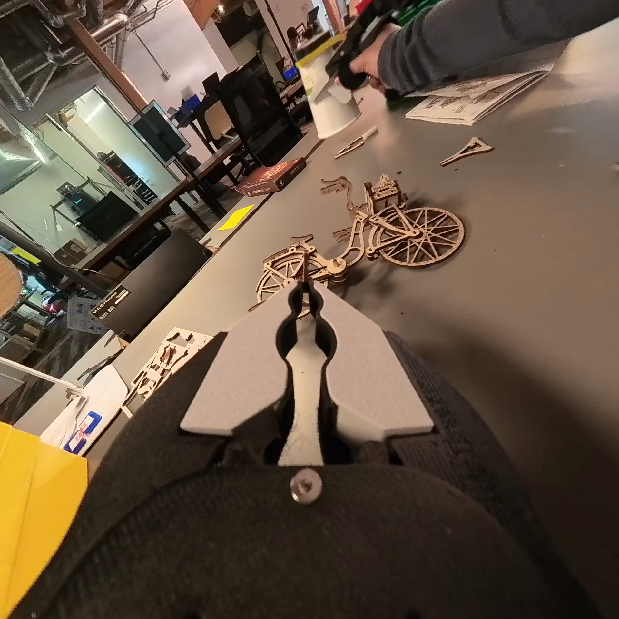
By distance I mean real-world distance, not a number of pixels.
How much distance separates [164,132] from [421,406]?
2356 mm

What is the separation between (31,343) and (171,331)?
5.780 meters

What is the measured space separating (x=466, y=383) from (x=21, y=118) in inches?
253.61

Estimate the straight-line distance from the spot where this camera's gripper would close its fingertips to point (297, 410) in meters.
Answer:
0.092

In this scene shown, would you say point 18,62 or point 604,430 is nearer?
point 604,430

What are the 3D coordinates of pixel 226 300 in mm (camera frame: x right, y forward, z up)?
(-114, 356, 13)

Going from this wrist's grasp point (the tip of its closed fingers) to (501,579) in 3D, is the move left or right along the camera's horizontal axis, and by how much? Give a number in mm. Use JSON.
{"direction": "right", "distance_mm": 29}

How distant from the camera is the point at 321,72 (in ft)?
1.426

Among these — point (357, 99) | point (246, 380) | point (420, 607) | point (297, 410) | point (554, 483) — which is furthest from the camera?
point (357, 99)

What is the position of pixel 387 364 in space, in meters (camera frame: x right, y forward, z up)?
(0.025, 0.082, -0.018)

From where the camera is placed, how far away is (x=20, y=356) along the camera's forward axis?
4.096 metres

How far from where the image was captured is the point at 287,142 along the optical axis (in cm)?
215.1

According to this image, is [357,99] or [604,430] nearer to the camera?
[604,430]

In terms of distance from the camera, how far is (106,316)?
521 mm

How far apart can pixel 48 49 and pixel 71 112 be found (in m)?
1.237

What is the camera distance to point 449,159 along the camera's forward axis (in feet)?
0.909

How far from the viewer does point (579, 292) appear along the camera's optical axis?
0.137 m

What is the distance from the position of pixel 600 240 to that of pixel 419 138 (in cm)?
28.4

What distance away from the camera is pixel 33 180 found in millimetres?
4379

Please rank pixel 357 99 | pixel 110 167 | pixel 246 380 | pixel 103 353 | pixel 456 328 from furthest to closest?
pixel 110 167 → pixel 357 99 → pixel 103 353 → pixel 456 328 → pixel 246 380

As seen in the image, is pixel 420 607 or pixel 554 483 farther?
pixel 554 483

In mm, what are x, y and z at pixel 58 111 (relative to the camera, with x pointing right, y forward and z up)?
(-4079, 4215, 3221)

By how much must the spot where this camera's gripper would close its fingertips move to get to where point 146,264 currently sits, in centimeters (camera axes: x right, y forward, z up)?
(-35.0, 40.3, 8.0)

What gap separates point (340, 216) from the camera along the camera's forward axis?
33.3cm

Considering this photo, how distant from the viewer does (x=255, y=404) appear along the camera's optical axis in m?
0.070

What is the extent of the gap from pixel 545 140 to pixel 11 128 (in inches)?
254.66

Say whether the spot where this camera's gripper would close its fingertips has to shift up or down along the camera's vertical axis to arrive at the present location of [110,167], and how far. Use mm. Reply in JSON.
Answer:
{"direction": "up", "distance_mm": 2665}
